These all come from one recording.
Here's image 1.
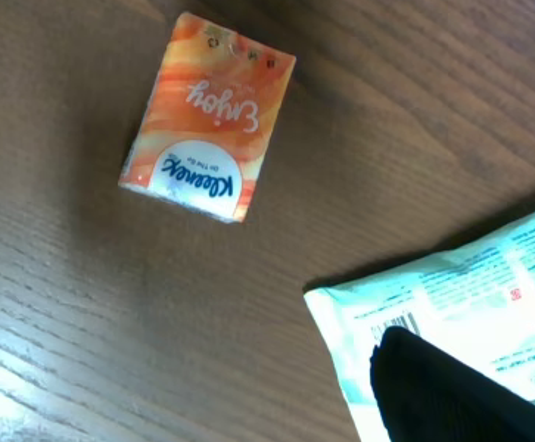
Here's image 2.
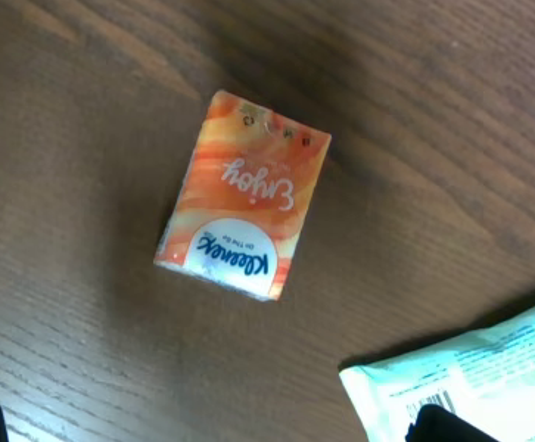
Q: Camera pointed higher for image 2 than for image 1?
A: yes
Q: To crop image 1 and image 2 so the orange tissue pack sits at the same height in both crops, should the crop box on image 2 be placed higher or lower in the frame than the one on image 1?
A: lower
